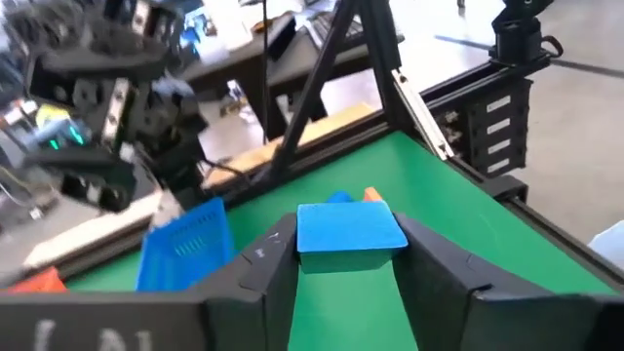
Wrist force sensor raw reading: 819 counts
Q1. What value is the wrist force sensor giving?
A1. 819 counts

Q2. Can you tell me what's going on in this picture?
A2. A dark two-fingered gripper is holding a block with a blue top over a green surface, with a blue basket, black frame bars and a cluttered workspace beyond.

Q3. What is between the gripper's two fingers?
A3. A block with a blue top

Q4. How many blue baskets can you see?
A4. There is one blue basket.

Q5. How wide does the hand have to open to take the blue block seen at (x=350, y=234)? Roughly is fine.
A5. My estimate is 21 millimeters.

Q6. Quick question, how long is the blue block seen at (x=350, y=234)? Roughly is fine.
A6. Probably 31 millimeters.

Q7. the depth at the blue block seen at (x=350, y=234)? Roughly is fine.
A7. 89 millimeters from the camera.

